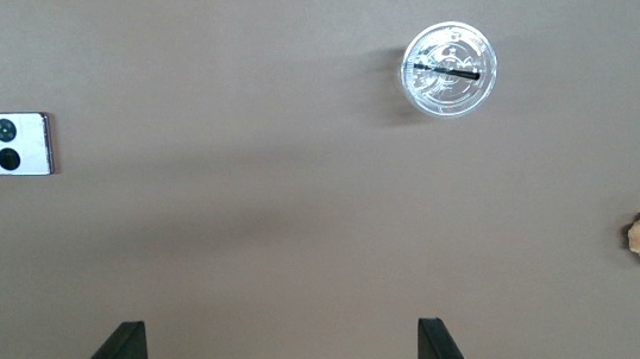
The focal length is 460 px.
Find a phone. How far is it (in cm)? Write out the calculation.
Pixel: (20, 137)
Endpoints: (18, 112), (24, 175)
Size in pixels = sqrt((24 - 18)^2 + (175 - 112)^2) = 63 px
Actual size: about 8.6 cm
Distance from the camera = focal length * actual size / size in pixels = 460 * 8.6 / 63 = 62.8 cm
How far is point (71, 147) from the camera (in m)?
0.638
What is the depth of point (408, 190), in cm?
63.7
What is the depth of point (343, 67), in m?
0.609
